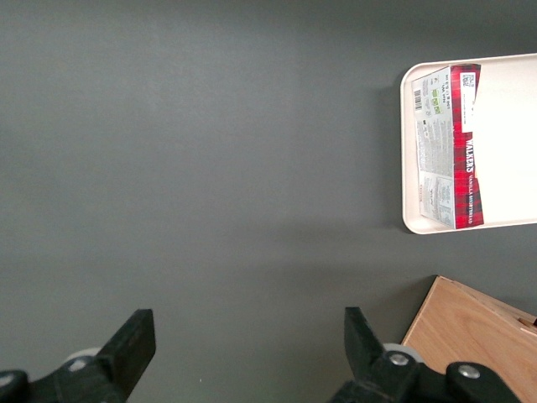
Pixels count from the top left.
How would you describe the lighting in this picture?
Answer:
Dim and soft
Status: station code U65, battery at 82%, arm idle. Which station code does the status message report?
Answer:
The status message reports station code U65.
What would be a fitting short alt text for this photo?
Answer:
Gripper above a grey surface with a tray
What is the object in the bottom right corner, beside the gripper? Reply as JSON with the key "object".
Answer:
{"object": "wooden box"}
The box at (453, 148) sideways from the fingers: how far, in cm?
Answer:
25.1 to the right
